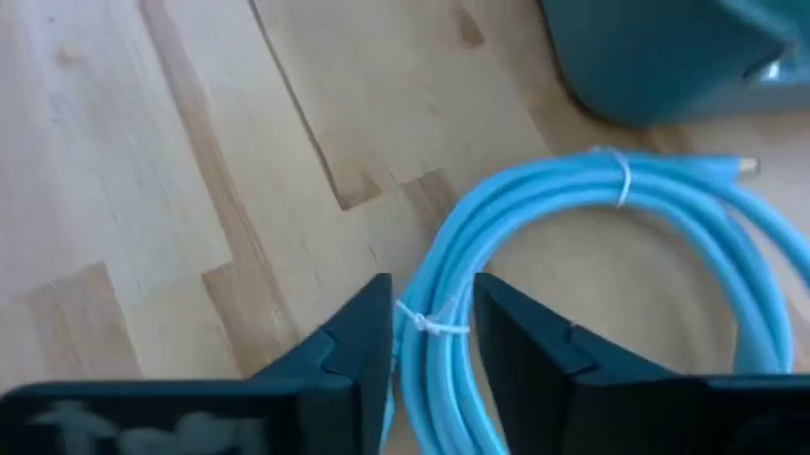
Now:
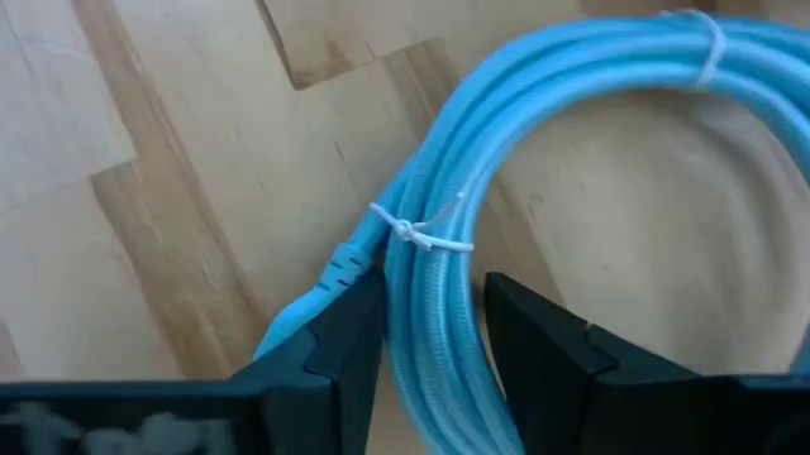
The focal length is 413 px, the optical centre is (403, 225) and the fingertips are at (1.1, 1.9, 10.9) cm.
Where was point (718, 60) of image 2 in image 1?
[629, 185]
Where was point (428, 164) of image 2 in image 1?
[435, 265]
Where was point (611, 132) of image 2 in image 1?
[572, 237]
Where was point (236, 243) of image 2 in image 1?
[300, 320]
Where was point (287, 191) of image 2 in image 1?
[337, 281]
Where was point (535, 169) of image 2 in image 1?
[519, 265]
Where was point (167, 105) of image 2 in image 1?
[255, 225]
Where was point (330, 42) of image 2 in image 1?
[365, 174]
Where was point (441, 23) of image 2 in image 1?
[442, 160]
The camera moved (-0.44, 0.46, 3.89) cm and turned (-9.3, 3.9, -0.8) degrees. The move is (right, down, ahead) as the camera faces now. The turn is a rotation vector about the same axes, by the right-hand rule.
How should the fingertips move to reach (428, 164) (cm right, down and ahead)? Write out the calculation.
Match in image 1: (435, 265)
Lens distortion: small
Without the rotation = (435, 265) rotated by (9.3, -3.9, 0.8) degrees = (407, 198)
Disparity in y = 198 - 164 = 34 px
Pixels from centre = 198 - 225 = -27 px
Depth = (focal length * move down - pixels from centre * move ahead) / disparity = (413 * 0.46 - (-27) * 3.89) / 34 = (189.98 - (-105.03)) / 34 = 295.01 / 34 = 8.7 cm
Right of the camera = (x - centre x) * depth / focal length = (428 - 403) * 8.7 / 413 = 0.5 cm
Down from the camera = (y - centre y) * depth / focal length = (164 - 225) * 8.7 / 413 = -1.3 cm
Offset = (right, down, depth) - fingertips = (0.5, -1.3, 8.7) - (1.1, 1.9, 10.9) = (-0.6, -3.2, -2.2) cm
Between the fingers? no
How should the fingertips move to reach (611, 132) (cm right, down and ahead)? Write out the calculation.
Match in image 1: (572, 237)
Lens distortion: small
Without the rotation = (572, 237) rotated by (9.3, -3.9, 0.8) degrees = (541, 172)
Disparity in x = 541 - 611 = -70 px
Pixels from centre = 541 - 403 = 138 px
Depth = (focal length * move right - pixels from centre * move ahead) / disparity = (413 * (-0.44) - 138 * 3.89) / (-70) = (-181.72 - 536.82) / (-70) = -718.54 / (-70) = 10.3 cm
Right of the camera = (x - centre x) * depth / focal length = (611 - 403) * 10.3 / 413 = 5.2 cm
Down from the camera = (y - centre y) * depth / focal length = (132 - 225) * 10.3 / 413 = -2.3 cm
Offset = (right, down, depth) - fingertips = (5.2, -2.3, 10.3) - (1.1, 1.9, 10.9) = (4.1, -4.2, -0.6) cm
Between the fingers? no
